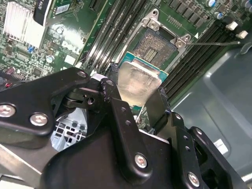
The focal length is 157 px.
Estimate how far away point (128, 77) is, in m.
0.143
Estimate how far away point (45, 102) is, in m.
0.069
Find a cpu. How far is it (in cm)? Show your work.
Location: (139, 83)
Edge pixels: (118, 71), (153, 92)
Size in pixels = √((153 − 118)² + (92 − 71)²) = 41 px
Real size ≈ 4.0 cm
Depth = focal length × real size ÷ size in pixels = 157 × 4.0 ÷ 41 = 15.3 cm
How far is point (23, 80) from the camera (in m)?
0.238
